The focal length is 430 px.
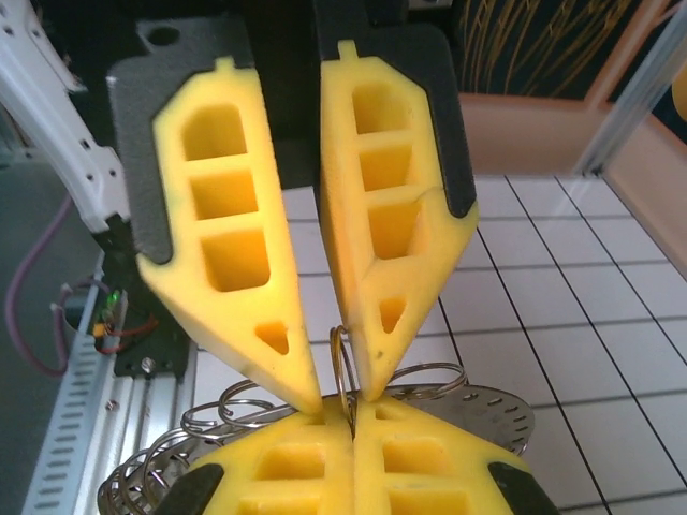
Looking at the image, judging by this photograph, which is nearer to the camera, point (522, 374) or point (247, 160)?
point (247, 160)

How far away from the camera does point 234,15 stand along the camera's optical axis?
0.286 feet

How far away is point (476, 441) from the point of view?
0.069m

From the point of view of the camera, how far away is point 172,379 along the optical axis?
0.441 m

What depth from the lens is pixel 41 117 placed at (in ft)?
1.098

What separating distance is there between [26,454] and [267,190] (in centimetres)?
45.2

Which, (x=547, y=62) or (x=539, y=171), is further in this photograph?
(x=539, y=171)

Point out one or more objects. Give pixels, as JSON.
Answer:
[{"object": "keyring", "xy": [488, 413]}, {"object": "thin wire ring", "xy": [339, 348]}]

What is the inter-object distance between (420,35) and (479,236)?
0.591 meters

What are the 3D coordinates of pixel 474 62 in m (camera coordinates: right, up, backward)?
(0.208, 0.314, -0.663)

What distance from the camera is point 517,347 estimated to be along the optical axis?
0.522 meters

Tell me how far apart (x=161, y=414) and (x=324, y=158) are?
1.358 ft

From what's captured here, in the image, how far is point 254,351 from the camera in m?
0.070

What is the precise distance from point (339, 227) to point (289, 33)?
4.8 centimetres

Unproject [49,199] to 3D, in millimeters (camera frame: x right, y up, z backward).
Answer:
(-408, 88, -583)

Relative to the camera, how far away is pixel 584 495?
16.41 inches

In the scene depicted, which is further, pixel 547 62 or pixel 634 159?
pixel 634 159

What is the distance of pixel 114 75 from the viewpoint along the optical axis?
7.5 cm
